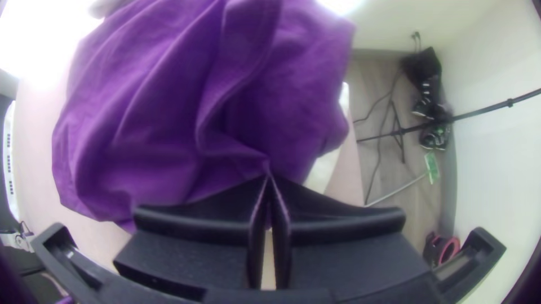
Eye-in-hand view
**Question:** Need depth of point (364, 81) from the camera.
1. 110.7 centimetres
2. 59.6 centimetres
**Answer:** 1. 110.7 centimetres

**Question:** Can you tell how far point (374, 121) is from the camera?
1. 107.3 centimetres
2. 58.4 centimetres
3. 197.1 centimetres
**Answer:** 1. 107.3 centimetres

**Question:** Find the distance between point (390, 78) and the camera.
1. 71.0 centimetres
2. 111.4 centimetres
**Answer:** 2. 111.4 centimetres

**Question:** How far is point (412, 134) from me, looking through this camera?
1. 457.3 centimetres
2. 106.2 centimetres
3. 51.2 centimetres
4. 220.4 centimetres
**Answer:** 2. 106.2 centimetres

